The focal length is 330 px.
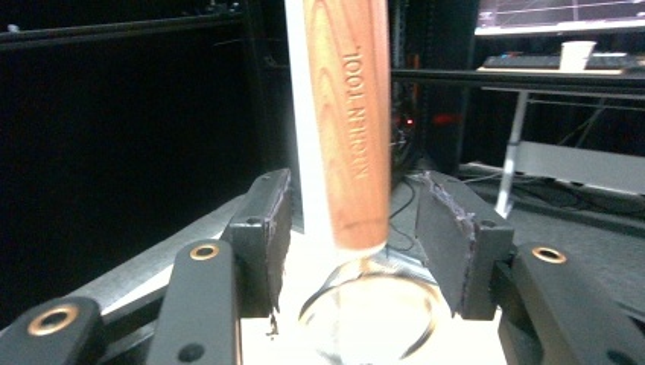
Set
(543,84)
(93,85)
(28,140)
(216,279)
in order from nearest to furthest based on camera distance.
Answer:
(216,279)
(543,84)
(28,140)
(93,85)

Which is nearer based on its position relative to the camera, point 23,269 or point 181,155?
point 23,269

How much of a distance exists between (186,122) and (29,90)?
0.50 m

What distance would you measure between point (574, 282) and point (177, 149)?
4.806ft

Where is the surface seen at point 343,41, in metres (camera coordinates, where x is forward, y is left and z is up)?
(0.085, -0.006, 0.036)

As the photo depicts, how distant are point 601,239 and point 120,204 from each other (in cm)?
198.3

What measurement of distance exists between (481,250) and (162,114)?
4.602ft

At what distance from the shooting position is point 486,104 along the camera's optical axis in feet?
5.92

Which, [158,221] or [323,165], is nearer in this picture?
[323,165]

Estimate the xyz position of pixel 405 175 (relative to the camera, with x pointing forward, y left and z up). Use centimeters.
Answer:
(206.6, -52.7, 4.8)

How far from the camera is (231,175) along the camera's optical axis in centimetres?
162.4

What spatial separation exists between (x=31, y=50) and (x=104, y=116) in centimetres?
25.4

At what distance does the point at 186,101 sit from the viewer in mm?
1345

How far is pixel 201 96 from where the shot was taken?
4.573 feet

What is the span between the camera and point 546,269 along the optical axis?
6.4 cm

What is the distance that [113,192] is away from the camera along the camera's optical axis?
1211mm

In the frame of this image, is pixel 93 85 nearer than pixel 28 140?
No

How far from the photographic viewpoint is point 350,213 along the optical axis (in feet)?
0.31

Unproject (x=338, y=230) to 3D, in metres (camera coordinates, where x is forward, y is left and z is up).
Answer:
(0.094, -0.005, -0.013)

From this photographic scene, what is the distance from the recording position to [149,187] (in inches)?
51.81

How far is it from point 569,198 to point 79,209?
7.126ft

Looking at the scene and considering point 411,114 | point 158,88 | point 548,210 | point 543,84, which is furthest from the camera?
point 411,114

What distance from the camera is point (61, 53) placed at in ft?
3.25
